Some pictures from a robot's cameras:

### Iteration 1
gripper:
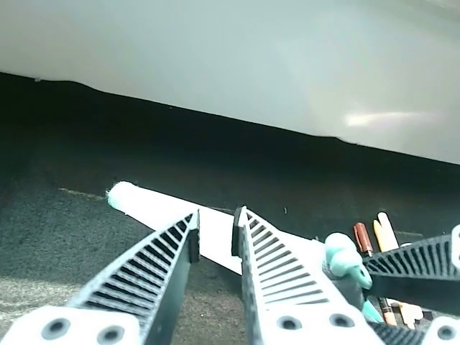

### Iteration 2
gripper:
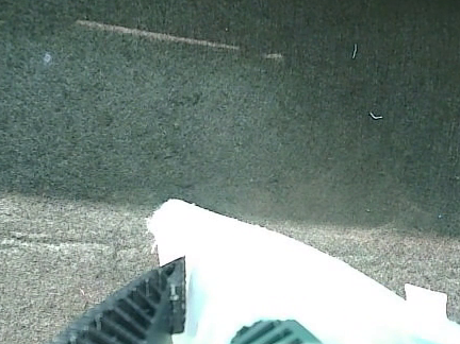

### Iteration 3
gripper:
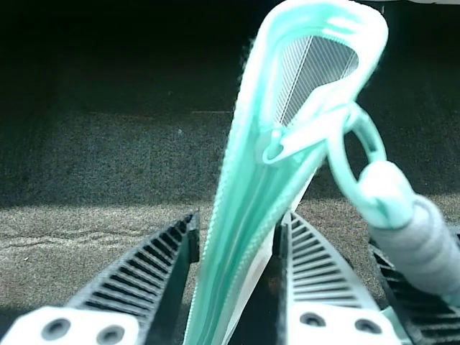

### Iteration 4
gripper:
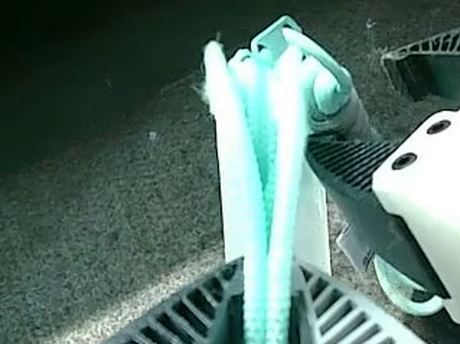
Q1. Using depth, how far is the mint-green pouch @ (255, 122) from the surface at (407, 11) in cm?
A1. 20.4 cm

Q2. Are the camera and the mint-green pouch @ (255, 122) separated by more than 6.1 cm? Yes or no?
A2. yes

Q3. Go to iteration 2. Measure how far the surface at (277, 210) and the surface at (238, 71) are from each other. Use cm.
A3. 7.0 cm

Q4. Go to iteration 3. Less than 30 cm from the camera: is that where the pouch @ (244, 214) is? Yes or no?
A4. yes

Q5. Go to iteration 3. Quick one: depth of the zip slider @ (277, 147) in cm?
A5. 10.6 cm

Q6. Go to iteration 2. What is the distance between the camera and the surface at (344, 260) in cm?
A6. 24.7 cm

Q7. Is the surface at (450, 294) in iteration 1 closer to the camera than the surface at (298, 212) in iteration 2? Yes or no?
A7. yes

